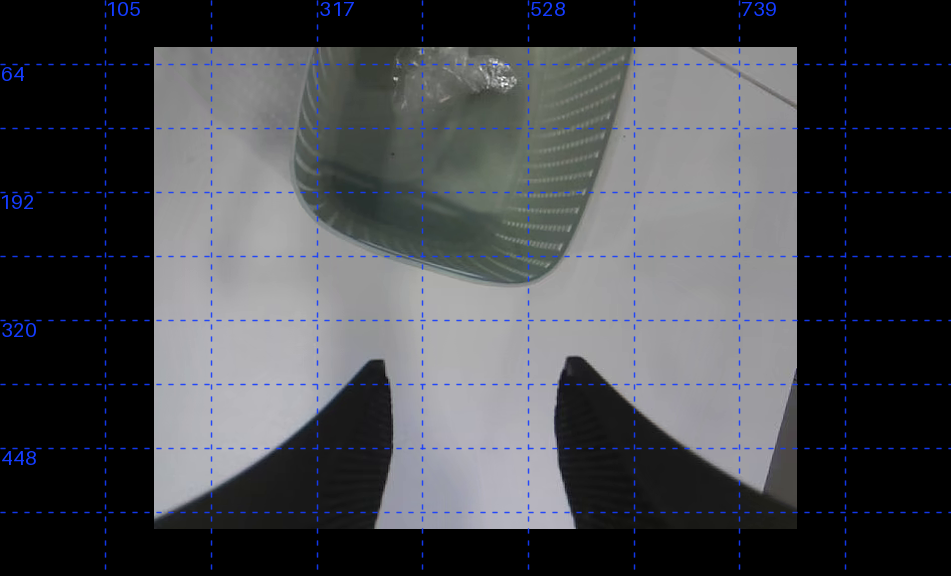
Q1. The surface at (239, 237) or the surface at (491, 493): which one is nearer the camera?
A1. surface at (239, 237)

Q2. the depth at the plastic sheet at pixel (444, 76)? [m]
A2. 0.302

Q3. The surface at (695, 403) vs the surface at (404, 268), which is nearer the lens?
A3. surface at (404, 268)

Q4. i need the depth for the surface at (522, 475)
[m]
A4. 0.367

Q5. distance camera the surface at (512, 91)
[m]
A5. 0.344

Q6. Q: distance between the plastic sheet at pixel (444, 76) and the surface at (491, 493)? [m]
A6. 0.287

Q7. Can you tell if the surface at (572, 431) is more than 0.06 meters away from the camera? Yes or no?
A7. yes

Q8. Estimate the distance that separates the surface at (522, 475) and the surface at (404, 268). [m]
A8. 0.177

